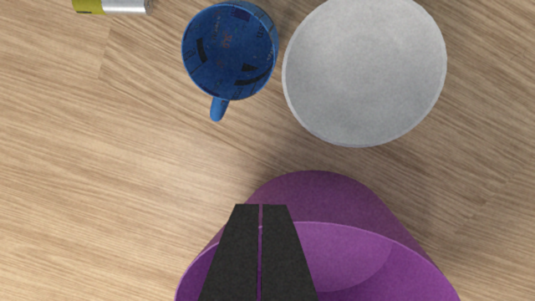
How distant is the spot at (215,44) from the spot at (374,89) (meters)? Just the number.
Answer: 0.148
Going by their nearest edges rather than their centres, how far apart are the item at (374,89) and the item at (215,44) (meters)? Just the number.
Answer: 0.005
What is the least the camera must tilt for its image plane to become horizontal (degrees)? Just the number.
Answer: 29
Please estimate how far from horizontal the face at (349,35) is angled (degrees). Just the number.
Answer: 0
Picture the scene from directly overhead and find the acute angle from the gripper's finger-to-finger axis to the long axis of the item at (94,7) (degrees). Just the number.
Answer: 1
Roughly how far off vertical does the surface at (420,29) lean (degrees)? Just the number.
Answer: 32
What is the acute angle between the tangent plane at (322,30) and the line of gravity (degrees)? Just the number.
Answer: 50
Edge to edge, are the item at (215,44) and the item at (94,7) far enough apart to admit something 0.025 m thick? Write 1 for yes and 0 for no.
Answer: 1
